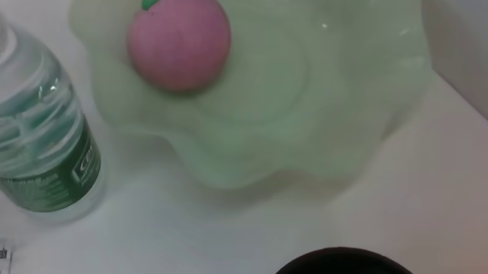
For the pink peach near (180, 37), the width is 0.065 m.
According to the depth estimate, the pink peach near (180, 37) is 0.327 m from the camera.
